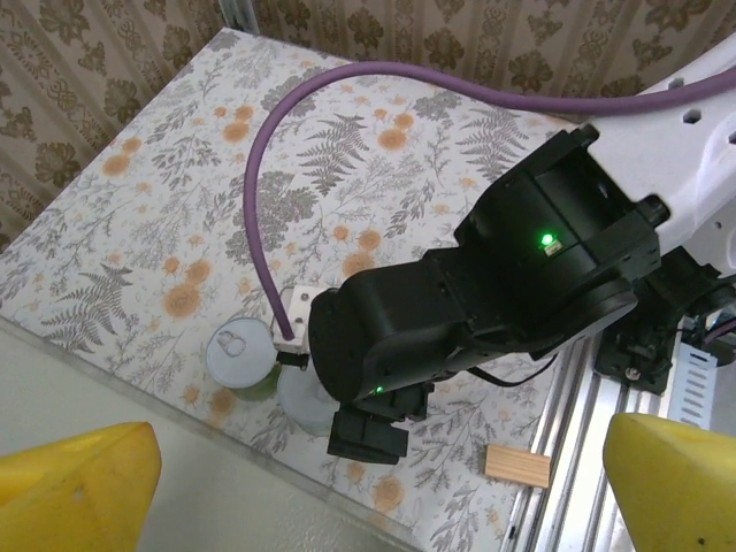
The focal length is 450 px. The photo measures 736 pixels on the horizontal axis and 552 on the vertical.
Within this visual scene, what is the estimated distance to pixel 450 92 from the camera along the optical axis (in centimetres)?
69.5

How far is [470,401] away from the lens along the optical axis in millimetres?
475

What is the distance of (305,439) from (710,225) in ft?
1.353

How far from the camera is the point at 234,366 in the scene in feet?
1.456

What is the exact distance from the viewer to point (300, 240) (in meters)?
0.581

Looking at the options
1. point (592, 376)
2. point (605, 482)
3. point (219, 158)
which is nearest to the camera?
point (605, 482)

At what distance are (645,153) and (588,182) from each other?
0.082 ft

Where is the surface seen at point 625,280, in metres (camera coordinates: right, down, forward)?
(0.115, 0.001, 0.202)

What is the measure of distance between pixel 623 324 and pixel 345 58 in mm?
608

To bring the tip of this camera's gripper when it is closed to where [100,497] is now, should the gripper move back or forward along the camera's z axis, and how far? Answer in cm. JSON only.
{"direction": "back", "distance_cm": 1.8}

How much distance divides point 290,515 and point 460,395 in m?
0.381

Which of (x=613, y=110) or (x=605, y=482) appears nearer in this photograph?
(x=613, y=110)

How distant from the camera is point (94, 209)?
0.621 metres

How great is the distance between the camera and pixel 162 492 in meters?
0.125

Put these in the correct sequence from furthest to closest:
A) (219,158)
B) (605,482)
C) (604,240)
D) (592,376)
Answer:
(219,158) > (592,376) > (605,482) > (604,240)

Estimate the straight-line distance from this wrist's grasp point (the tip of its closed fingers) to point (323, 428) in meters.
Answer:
0.362

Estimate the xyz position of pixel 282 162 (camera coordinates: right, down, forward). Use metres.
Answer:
(-0.129, -0.164, 0.646)

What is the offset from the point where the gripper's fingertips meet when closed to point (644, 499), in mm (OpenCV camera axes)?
(49, 7, -12)

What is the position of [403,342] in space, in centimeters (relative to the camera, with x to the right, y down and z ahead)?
(1.4, 3.0, 20.4)

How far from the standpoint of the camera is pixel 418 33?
27.96 inches

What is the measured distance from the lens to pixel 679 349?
492mm

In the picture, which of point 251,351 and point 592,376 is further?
point 592,376

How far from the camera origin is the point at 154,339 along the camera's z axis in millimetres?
525

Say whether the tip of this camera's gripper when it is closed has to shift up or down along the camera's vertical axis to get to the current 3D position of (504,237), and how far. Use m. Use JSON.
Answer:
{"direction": "up", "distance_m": 0.053}

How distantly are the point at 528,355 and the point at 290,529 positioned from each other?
0.424m

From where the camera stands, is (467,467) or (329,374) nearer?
(329,374)

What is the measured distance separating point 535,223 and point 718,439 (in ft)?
0.458
